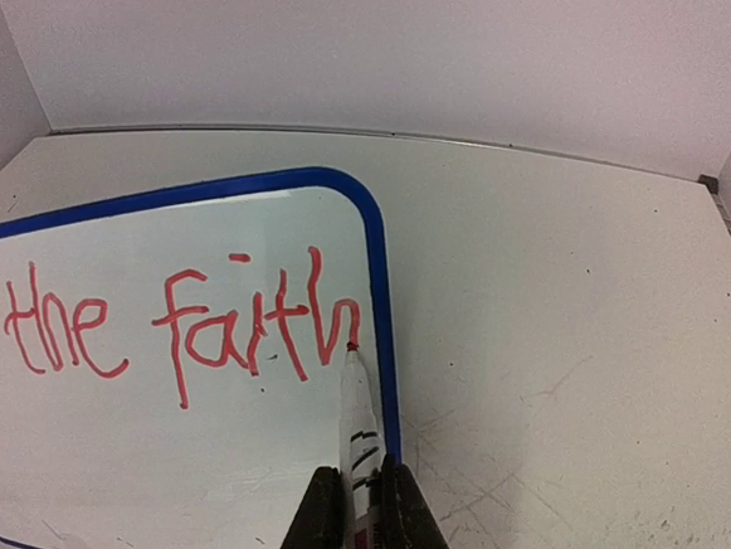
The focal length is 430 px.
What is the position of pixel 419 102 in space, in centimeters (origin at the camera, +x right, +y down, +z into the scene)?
(6.9, -21.6, 51.4)

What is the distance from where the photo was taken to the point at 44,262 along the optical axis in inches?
5.16

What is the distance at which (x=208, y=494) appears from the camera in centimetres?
16.8

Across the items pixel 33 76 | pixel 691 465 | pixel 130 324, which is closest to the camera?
pixel 130 324

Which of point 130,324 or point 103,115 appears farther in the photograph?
point 103,115

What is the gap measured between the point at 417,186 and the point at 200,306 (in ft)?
1.115

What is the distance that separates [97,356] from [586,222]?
424 mm

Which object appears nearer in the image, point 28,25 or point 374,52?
point 374,52

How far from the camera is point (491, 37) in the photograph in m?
0.426

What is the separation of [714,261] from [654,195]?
108 mm

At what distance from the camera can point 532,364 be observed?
0.301 meters

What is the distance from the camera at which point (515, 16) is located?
0.399 metres

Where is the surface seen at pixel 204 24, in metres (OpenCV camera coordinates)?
(-0.214, -0.333, 0.486)

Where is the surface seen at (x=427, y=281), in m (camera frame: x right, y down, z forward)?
(0.051, 0.006, 0.360)

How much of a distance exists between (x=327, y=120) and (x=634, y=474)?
0.534 metres

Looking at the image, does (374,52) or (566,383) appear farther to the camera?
(374,52)

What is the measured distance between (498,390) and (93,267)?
0.261 m

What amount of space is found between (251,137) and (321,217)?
1.484ft

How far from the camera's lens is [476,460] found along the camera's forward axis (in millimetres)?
258

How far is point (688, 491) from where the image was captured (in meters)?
0.219

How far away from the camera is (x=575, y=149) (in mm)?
502

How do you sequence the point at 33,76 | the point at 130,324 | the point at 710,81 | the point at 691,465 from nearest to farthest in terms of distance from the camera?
the point at 130,324
the point at 691,465
the point at 710,81
the point at 33,76

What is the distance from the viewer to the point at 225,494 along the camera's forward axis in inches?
6.61
